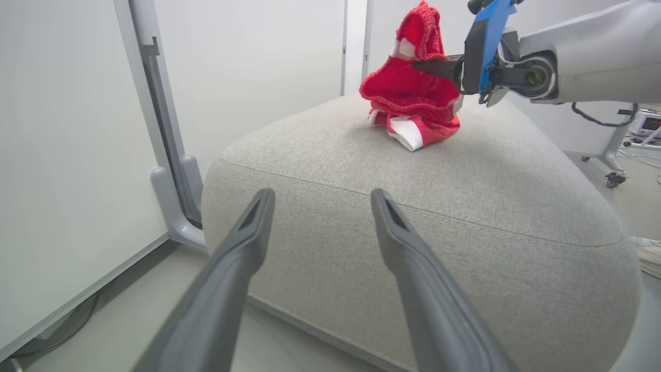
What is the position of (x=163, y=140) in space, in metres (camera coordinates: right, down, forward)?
(-0.386, -0.090, 0.571)

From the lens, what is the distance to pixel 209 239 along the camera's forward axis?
40.8 cm

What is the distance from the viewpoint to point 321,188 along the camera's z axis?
0.300m

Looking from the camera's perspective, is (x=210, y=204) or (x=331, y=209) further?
(x=210, y=204)

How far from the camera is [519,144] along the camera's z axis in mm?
353

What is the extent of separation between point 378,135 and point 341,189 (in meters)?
0.124

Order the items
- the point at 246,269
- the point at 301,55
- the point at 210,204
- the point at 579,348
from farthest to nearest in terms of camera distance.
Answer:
the point at 301,55
the point at 210,204
the point at 579,348
the point at 246,269

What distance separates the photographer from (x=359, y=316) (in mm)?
312

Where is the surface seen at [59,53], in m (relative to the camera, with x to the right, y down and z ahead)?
(-0.417, -0.193, 0.358)

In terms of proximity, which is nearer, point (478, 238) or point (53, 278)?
point (478, 238)

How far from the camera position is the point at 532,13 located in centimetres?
98.5

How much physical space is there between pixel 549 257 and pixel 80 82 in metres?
0.671

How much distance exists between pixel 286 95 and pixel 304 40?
0.246m

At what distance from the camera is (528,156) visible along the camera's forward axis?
1.062 ft

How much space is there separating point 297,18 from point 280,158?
813 mm

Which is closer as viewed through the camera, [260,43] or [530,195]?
[530,195]

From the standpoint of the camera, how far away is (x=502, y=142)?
358 millimetres

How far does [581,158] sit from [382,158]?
4.792ft

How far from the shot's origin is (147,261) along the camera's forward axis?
62.4 cm

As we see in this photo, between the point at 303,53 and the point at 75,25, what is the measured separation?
765 millimetres

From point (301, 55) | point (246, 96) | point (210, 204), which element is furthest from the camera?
point (301, 55)

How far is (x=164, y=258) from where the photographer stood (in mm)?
636

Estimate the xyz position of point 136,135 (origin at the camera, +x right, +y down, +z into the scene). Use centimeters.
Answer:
(-39.3, -8.9, 49.6)
